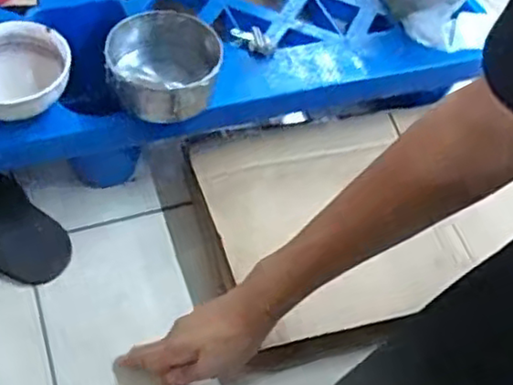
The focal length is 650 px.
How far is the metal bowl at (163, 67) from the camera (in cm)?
69.0
